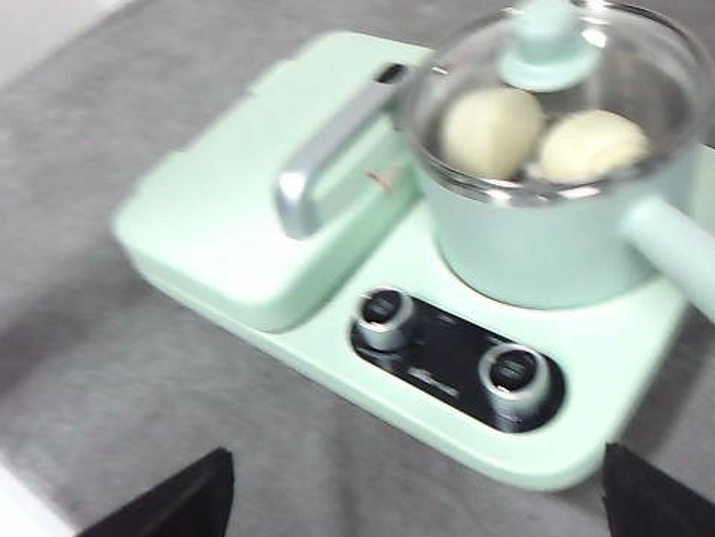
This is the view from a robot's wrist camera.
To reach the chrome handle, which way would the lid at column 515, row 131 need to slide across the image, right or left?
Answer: Left.
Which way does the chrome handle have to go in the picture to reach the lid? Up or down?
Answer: Up.
